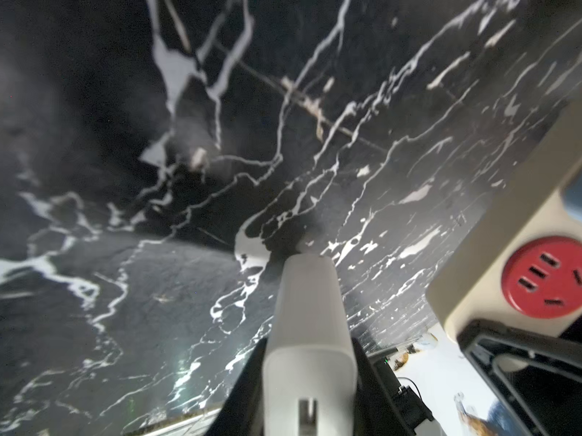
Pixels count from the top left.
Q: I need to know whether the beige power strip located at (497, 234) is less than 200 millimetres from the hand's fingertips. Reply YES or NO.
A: YES
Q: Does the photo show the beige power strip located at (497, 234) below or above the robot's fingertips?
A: The beige power strip located at (497, 234) appears above the robot's fingertips in the photo.
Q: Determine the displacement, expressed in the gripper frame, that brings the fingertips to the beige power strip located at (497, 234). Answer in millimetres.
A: Move the gripper 85 millimetres right, 30 millimetres up and 32 millimetres forward.
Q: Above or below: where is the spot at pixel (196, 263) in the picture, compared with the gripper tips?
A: In the picture, the spot at pixel (196, 263) is above the gripper tips.
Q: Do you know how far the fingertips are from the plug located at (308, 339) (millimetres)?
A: 28 millimetres away.
